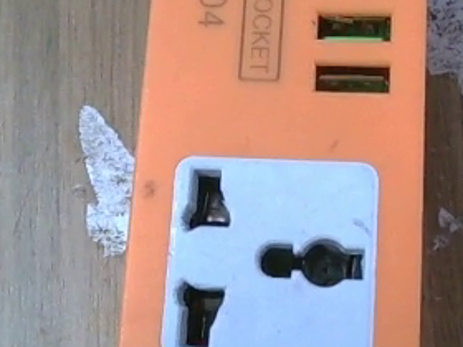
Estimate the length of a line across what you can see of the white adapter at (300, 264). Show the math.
Real size: about 3.3 cm
Edges: (168, 259), (373, 267)
Apparent size = sqrt((373 - 168)^2 + (267 - 259)^2) = 205 px
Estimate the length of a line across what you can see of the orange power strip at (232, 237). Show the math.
Real size: about 4.7 cm
Edges: (130, 234), (420, 243)
Apparent size = sqrt((420 - 130)^2 + (243 - 234)^2) = 290 px
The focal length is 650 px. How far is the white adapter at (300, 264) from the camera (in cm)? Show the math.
Depth = focal length * real size / apparent size = 650 * 3.3 / 205 = 10.5 cm
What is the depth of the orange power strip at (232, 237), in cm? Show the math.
Depth = focal length * real size / apparent size = 650 * 4.7 / 290 = 10.5 cm
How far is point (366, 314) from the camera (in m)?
0.102
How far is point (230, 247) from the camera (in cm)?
10.6
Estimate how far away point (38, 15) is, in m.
0.150
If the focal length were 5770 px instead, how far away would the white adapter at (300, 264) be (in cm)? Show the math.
Depth = focal length * real size / apparent size = 5770 * 3.3 / 205 = 92.9 cm
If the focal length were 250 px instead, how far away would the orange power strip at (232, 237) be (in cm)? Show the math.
Depth = focal length * real size / apparent size = 250 * 4.7 / 290 = 4.1 cm
